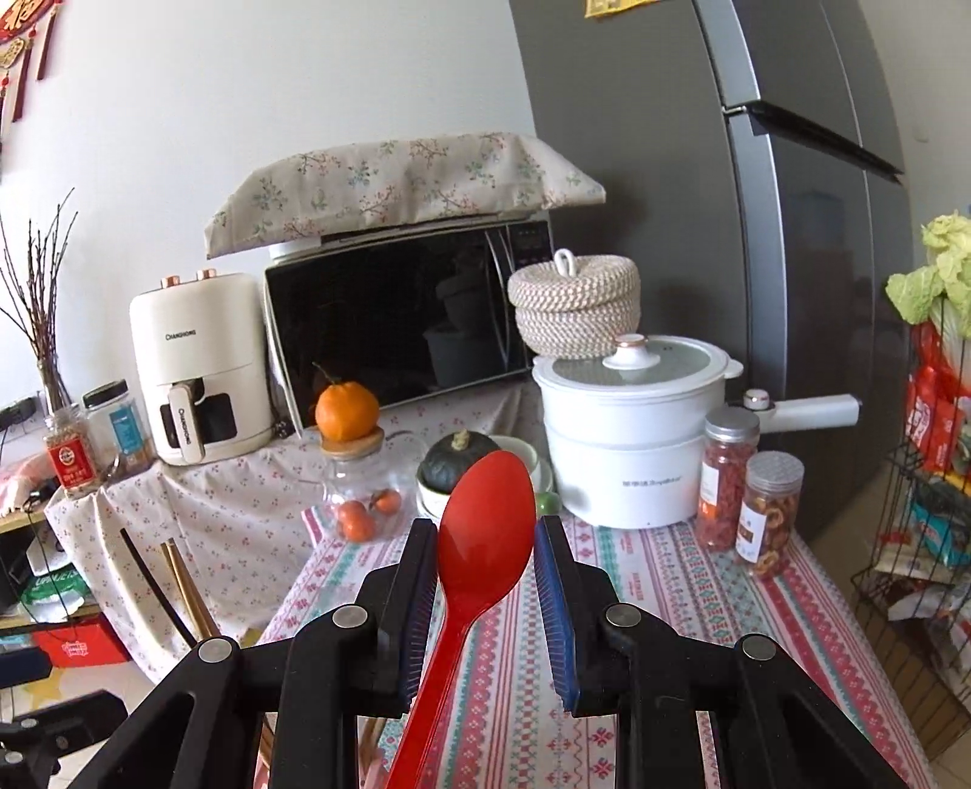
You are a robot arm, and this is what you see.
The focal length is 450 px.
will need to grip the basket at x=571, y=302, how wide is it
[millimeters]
159
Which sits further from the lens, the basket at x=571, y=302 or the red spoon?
basket
